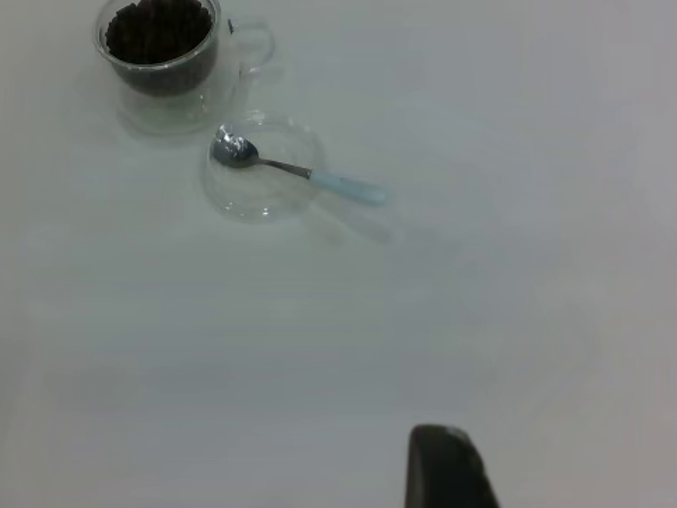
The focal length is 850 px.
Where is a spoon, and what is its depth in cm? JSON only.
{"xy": [232, 150], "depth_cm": 59.2}
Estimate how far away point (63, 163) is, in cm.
60.7
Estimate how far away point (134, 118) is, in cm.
62.1
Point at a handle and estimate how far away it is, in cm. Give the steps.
Position in the image: (354, 189)
Edge pixels: (310, 179), (384, 198)
Apparent span = sqrt((384 - 310)**2 + (198 - 179)**2) = 76 px
True span ~ 5.3 cm
Depth = focal length * true span / apparent span = 850 * 5.3 / 76 = 59.3 cm
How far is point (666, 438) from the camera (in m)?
0.460
